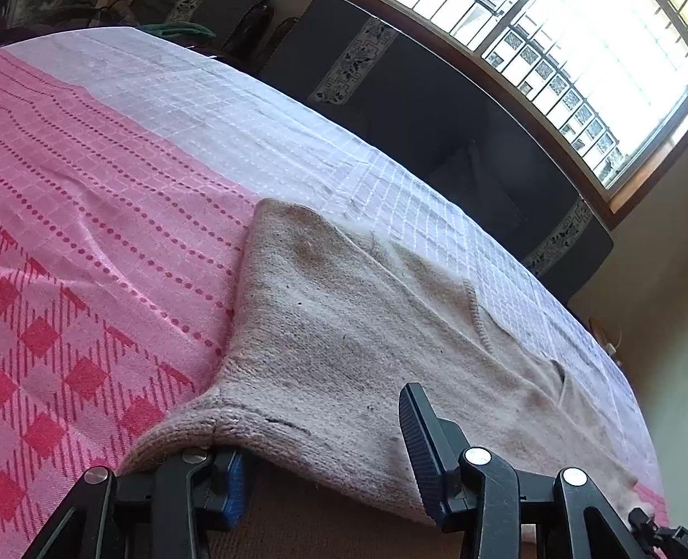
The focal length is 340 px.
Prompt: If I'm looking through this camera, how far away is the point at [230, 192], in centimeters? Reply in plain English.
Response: The point at [230, 192] appears at a camera distance of 19.9 cm.

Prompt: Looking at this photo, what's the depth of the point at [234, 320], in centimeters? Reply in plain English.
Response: The depth of the point at [234, 320] is 13.0 cm.

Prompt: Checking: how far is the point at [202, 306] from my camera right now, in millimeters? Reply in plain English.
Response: The depth of the point at [202, 306] is 136 mm.

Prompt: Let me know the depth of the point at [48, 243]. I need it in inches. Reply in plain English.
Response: The depth of the point at [48, 243] is 4.2 in.

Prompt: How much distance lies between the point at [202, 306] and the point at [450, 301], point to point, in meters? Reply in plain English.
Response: The segment joining the point at [202, 306] and the point at [450, 301] has a length of 0.175 m.

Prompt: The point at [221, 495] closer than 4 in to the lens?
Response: yep

